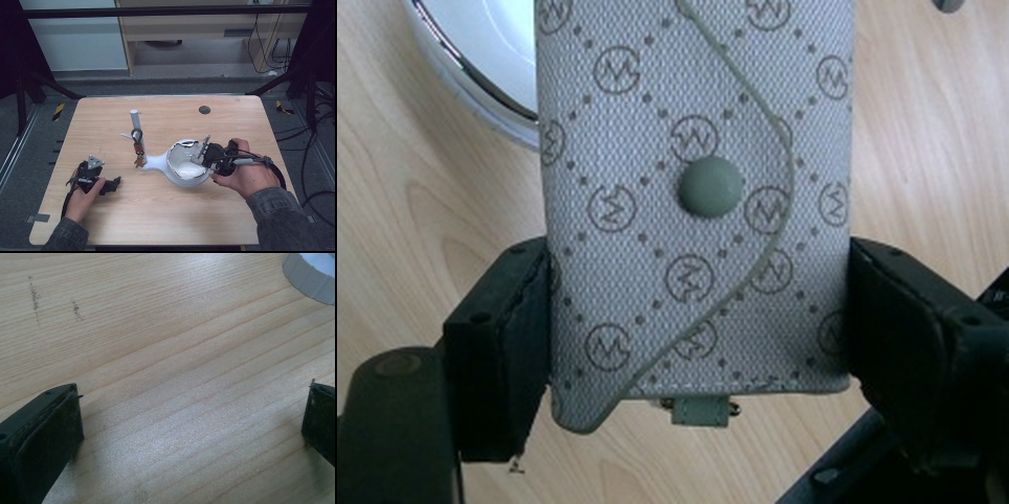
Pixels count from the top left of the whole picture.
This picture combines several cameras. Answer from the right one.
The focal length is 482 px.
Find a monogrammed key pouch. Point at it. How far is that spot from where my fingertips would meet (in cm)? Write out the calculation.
Where the fingertips would meet: at (694, 266), depth ≈ 11.2 cm
Monogrammed key pouch: at (692, 195), depth ≈ 8.2 cm
Forward = object depth − fingertip depth = 8.2 − 11.2 = -3.0 cm
Right of the fingertips ≈ -0.3 cm
Down from the fingertips ≈ -1.4 cm
Total distance = √(forward² + right² + down²) = √((-3.0)² + (-0.3)² + (-1.4)²) = 3.3 cm
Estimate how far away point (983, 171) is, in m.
0.388
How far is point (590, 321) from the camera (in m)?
0.086
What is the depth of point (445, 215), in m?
0.216
